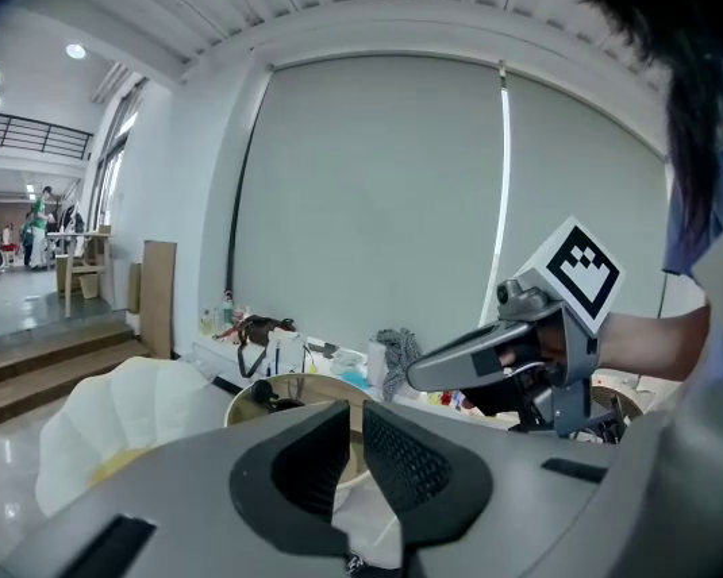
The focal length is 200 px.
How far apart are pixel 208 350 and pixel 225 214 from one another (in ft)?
3.178

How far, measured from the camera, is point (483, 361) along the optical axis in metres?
0.138

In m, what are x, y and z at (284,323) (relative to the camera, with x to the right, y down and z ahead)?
(-0.470, 0.209, 1.187)

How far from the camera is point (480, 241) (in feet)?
3.253

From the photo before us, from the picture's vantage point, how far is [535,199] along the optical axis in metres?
0.893

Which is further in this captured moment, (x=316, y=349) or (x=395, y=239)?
(x=316, y=349)

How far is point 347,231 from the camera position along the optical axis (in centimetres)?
114.8

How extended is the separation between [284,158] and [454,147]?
1.058m

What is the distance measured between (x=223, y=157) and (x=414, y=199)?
4.210ft

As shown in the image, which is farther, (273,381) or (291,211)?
(291,211)

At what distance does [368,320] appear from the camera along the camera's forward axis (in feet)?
3.832

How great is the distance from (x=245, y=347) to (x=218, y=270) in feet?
1.967

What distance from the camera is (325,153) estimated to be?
1.136 metres

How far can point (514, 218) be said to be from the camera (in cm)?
93.6

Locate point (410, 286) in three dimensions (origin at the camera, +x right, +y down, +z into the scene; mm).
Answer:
(265, -12, 1097)

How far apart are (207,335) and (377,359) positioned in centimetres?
115.6

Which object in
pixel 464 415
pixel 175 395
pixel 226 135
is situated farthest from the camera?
pixel 226 135

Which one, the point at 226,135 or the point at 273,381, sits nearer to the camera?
the point at 273,381

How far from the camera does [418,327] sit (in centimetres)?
110.5

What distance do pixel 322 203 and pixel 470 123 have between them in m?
1.001

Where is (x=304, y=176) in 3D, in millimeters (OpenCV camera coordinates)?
(-352, -716, 1178)

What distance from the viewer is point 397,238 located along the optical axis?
109.0cm

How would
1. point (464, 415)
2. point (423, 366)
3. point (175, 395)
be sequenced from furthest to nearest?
point (464, 415)
point (175, 395)
point (423, 366)
